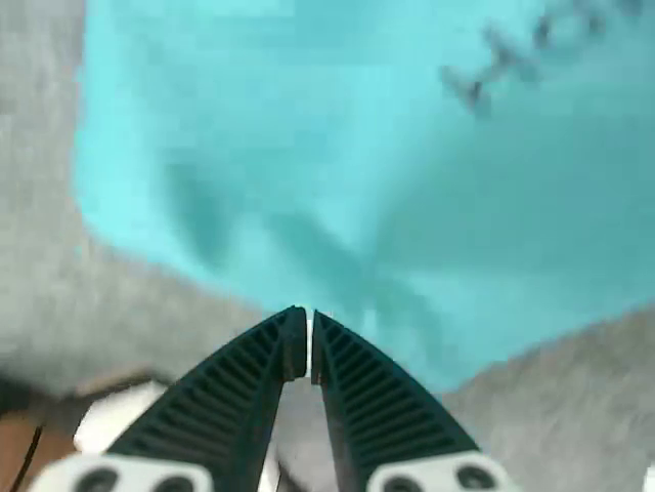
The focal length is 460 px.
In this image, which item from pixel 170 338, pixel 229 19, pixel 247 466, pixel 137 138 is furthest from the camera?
pixel 170 338

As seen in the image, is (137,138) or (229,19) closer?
(229,19)

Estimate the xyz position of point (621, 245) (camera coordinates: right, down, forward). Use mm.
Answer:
(93, 0, 152)

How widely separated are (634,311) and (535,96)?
91mm

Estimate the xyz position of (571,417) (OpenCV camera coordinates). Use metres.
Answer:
(0.103, 0.075, 0.204)

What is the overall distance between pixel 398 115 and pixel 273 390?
0.277ft

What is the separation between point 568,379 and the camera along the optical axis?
191 millimetres

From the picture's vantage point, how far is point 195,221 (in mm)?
163

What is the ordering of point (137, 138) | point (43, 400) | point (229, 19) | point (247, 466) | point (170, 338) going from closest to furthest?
1. point (247, 466)
2. point (229, 19)
3. point (137, 138)
4. point (170, 338)
5. point (43, 400)

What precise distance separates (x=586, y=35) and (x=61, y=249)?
0.193 metres

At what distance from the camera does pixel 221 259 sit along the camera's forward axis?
17.2 centimetres

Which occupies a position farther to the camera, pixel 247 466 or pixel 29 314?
pixel 29 314

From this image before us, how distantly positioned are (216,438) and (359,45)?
103mm

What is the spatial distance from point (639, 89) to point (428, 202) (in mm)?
65

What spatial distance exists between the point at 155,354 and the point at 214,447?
148 mm

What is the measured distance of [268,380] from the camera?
0.105 m

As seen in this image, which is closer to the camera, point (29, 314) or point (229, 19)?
point (229, 19)

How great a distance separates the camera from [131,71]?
0.443 ft

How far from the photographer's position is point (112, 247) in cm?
18.0

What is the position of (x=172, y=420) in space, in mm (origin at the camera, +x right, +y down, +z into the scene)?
(-31, 32, 86)

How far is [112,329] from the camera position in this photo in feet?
0.685

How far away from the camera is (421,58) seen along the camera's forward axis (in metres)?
0.127

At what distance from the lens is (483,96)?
5.16 inches
